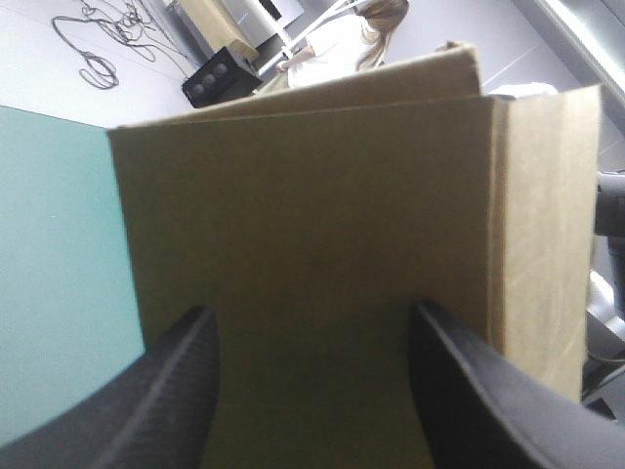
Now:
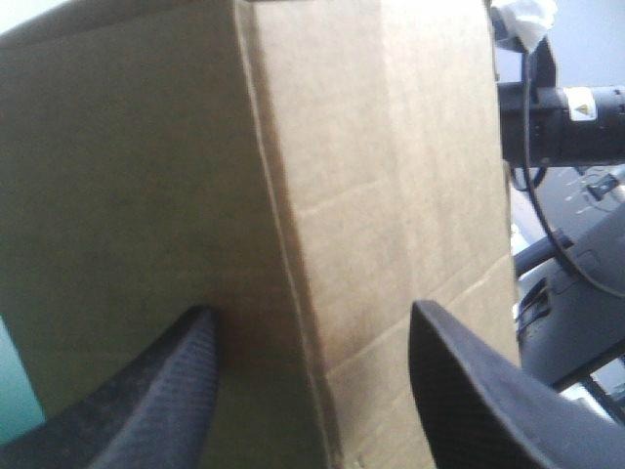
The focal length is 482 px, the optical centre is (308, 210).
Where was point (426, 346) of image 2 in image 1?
on the gripper
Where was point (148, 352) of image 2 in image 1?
on the gripper
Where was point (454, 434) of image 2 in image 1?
on the gripper
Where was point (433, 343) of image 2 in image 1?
on the gripper
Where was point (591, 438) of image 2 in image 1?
on the gripper
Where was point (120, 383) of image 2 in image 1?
on the gripper
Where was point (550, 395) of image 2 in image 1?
on the gripper
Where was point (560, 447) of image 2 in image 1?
on the gripper
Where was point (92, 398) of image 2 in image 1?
on the gripper
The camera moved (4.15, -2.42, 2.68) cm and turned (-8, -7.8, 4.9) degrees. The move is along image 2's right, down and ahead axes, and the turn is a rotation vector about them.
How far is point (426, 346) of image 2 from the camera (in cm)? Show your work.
Match in image 1: it moves with the camera, so can't triangulate
Estimated depth ~ 10.4 cm
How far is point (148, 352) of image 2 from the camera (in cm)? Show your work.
Match in image 1: it moves with the camera, so can't triangulate
Estimated depth ~ 9.3 cm
